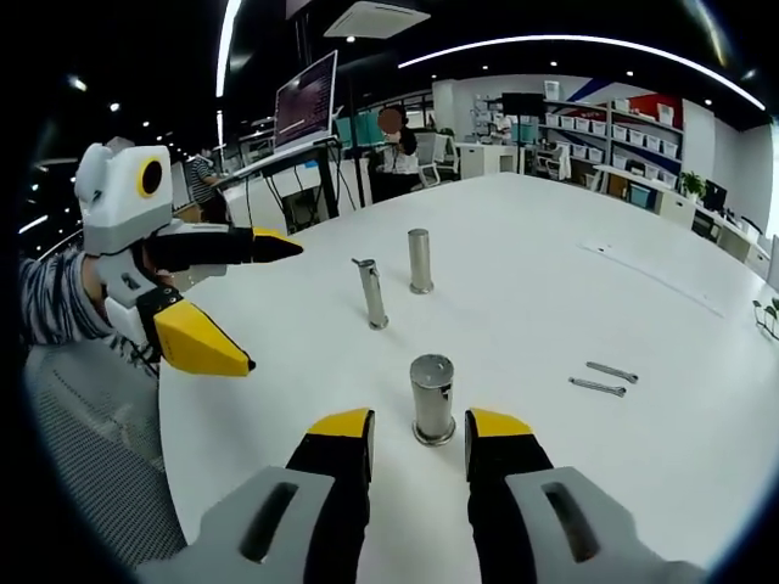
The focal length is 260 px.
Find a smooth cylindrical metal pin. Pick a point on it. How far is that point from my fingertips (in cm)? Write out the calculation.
Where the fingertips would meet: pixel (413, 415), depth ≈ 12.5 cm
Smooth cylindrical metal pin: pixel (433, 426), depth ≈ 12.6 cm
Ahead = object depth - fingertip depth = 12.6 - 12.5 = 0.1 cm
Right of the fingertips ≈ 1.1 cm
Down from the fingertips ≈ 0.7 cm
Total distance = sqrt(ahead^2 + right^2 + down^2) = sqrt(0.1^2 + 1.1^2 + 0.7^2) = 1.3 cm
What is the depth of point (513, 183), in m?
0.732
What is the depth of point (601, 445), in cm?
11.0
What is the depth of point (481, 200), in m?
0.551
